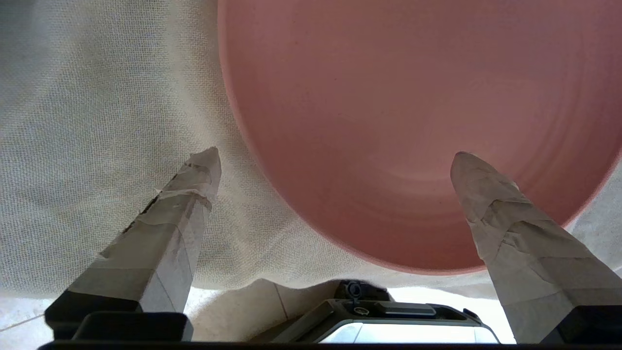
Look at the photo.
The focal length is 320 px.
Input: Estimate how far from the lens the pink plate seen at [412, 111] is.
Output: 15.2 centimetres
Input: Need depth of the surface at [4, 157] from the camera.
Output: 11.3 centimetres
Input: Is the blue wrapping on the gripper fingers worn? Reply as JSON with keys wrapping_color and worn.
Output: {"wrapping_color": "off-white/grey, not blue", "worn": true}
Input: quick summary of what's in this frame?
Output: Two tape-wrapped gripper fingers hover over a round pink dish on a pale cloth, with part of a dark device and some floor at the bottom edge.
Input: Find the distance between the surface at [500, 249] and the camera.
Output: 9.0 centimetres
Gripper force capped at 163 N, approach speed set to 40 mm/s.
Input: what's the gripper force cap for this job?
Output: 163 N
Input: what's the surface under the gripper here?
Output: It's a surface covered with a light beige woven cloth.
